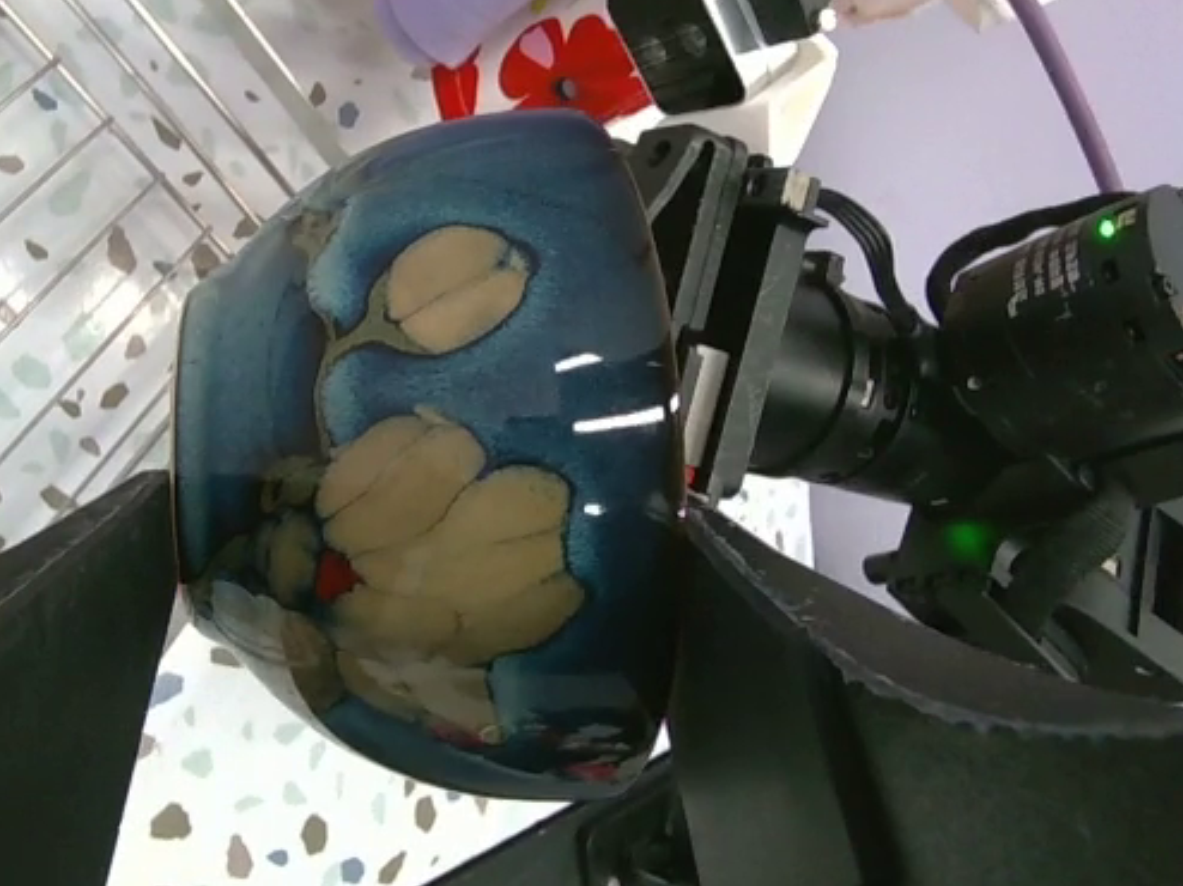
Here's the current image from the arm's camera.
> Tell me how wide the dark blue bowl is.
It's about 6.9 cm across.
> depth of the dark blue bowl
The camera is 11.6 cm from the dark blue bowl.
